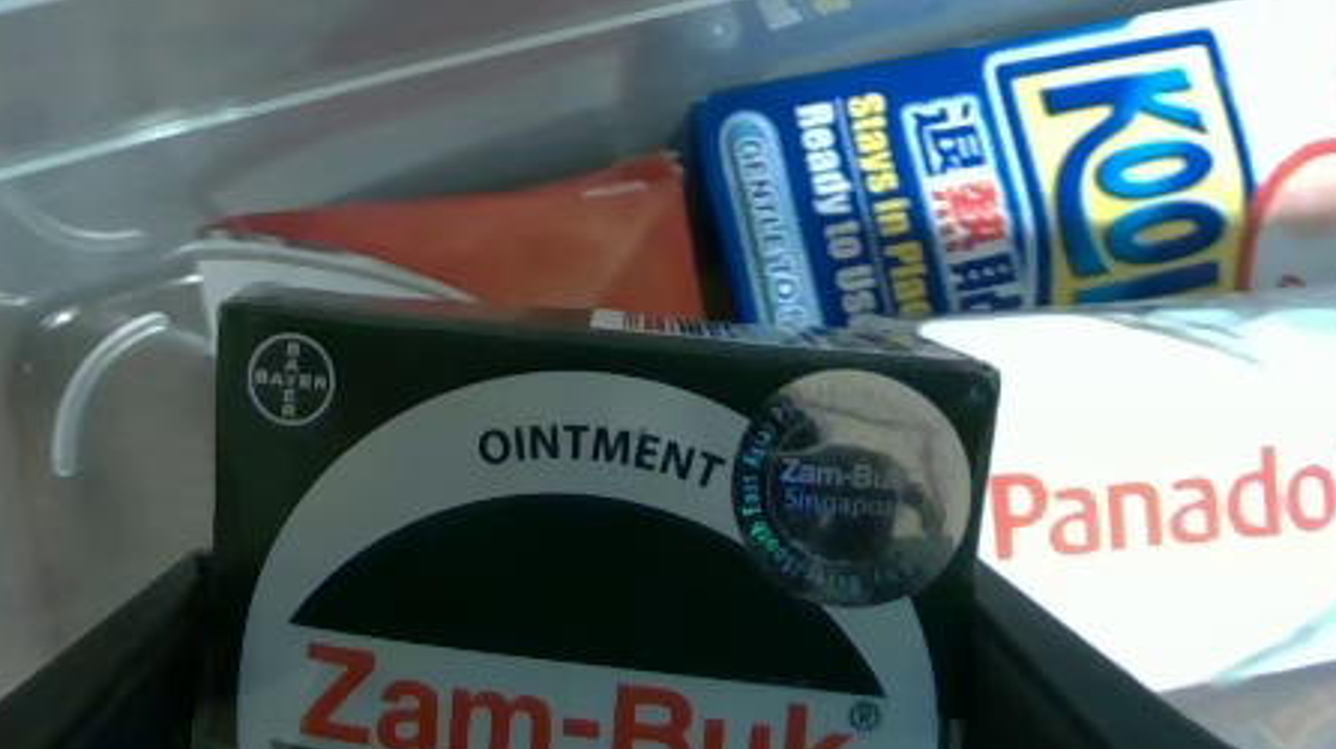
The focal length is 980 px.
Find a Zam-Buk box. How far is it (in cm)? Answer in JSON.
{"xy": [594, 525], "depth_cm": 7.7}
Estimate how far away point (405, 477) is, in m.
0.078
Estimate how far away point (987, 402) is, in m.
0.074
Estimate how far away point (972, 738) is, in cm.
7.6
